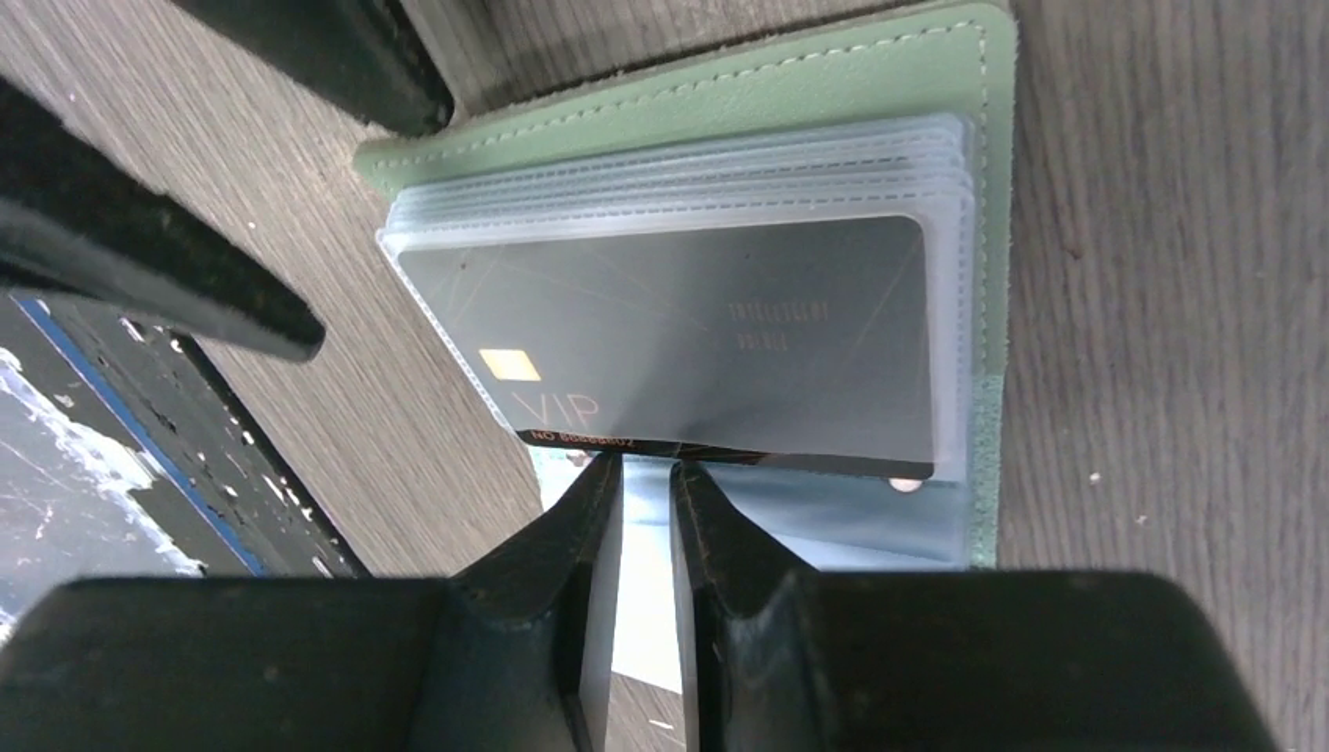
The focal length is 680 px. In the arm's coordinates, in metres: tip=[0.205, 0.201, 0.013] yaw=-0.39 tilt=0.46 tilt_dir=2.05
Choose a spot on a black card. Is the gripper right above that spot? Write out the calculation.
Black card: pixel (721, 345)
Spot straight below the gripper: (642, 466)
Offset right in the image: about 0.020 m
Offset up in the image: about 0.044 m
Image right, in the arm's axes = (cos(yaw), sin(yaw)) = (cos(-0.39), sin(-0.39)) = (0.925, -0.380)
Image up, in the arm's axes = (-sin(yaw), cos(yaw)) = (0.380, 0.925)
Move = offset right * image right + offset up * image up = 0.020 * (0.925, -0.380) + 0.044 * (0.380, 0.925) = (0.035, 0.033) m
New position = tip + move = (0.205, 0.201) + (0.035, 0.033) = (0.240, 0.234) m
Length of the move = sqrt(0.035^2 + 0.033^2) = 0.048 m
Lined up (within 0.02 m)? 0.048 >= 0.02, so no
